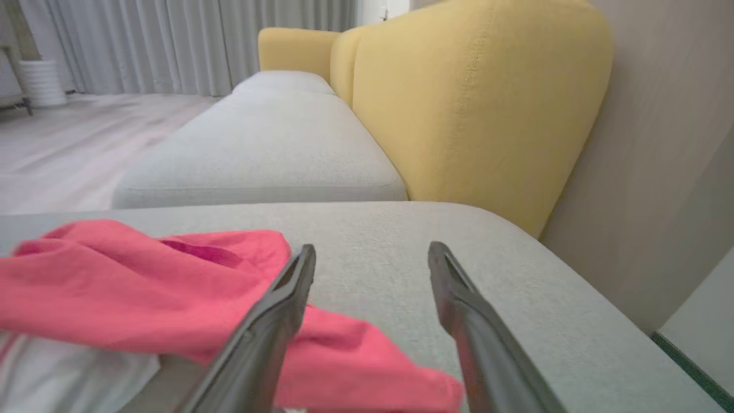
[request] The point at (350, 96) nearer to the lens than the red garment at (143, 287)? Reply YES or NO.
[reply] NO
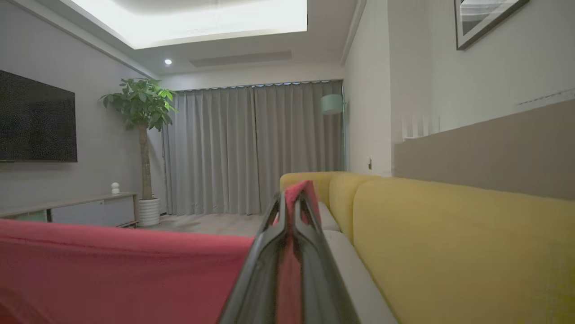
[request] The potted plant at (139, 103) nearer to the lens than the point at (81, 130)? Reply YES or NO.
[reply] NO
